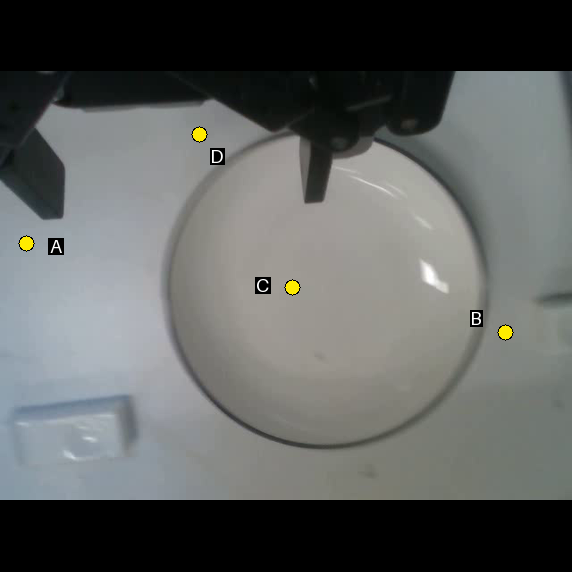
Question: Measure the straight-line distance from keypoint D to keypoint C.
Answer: roughly 11 cm

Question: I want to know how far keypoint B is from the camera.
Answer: roughly 34 cm

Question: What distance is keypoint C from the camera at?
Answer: roughly 33 cm

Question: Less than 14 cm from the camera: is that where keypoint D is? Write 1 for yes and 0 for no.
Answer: 0

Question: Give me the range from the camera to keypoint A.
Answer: roughly 33 cm

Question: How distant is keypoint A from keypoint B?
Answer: roughly 30 cm

